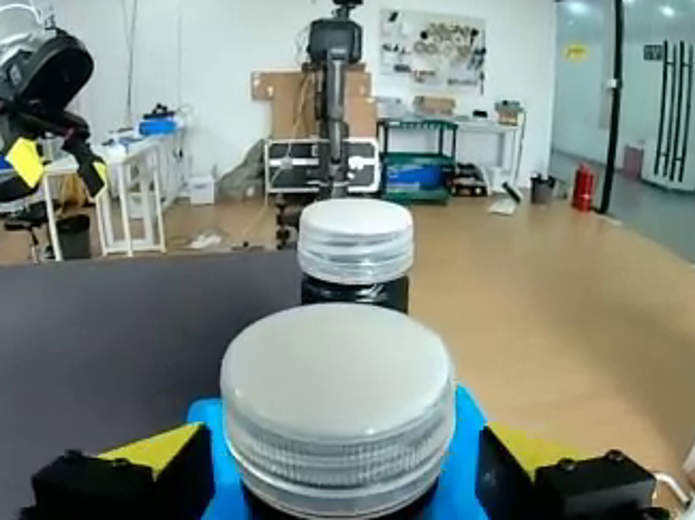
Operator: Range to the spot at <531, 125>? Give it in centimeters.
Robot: 459.2 cm.
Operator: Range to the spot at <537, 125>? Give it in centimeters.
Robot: 459.8 cm.
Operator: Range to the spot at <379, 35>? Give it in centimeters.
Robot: 407.3 cm.
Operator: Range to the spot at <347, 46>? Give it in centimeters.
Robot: 229.4 cm.
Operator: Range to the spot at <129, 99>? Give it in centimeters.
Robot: 383.6 cm.
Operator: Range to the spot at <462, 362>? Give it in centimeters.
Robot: 172.7 cm.
